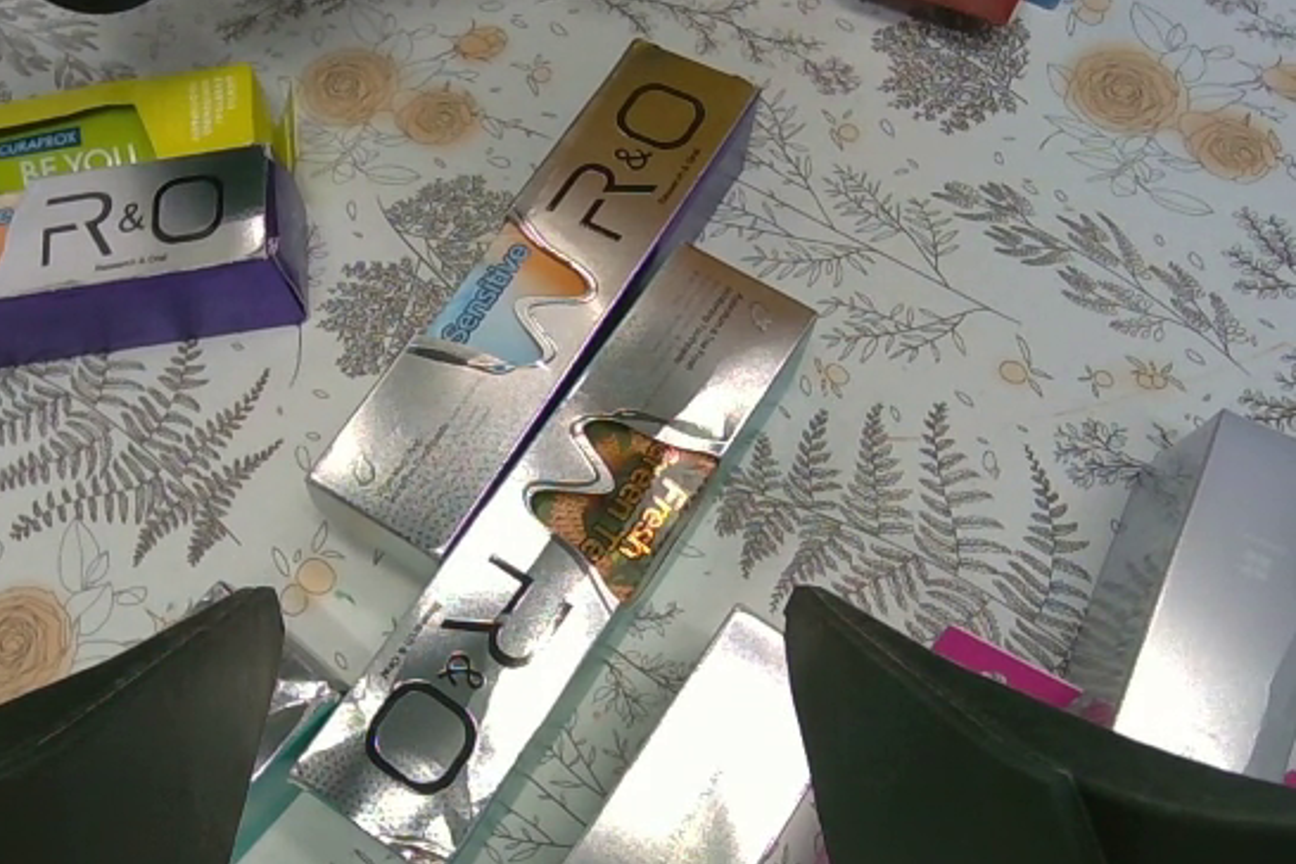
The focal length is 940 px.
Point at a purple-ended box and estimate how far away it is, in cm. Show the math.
Pixel: (160, 252)
Opposite edges: (25, 192), (50, 359)
Apparent span = sqrt((50 - 25)^2 + (359 - 192)^2) = 169 px
Physical span ≈ 5.5 cm
Distance from the camera = focal length * physical span / apparent span = 940 * 5.5 / 169 = 30.6 cm
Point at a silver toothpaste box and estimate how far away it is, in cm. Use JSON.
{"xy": [411, 758], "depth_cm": 22.9}
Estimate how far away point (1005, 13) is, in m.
0.308
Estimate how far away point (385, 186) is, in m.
0.344
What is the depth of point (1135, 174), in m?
0.320
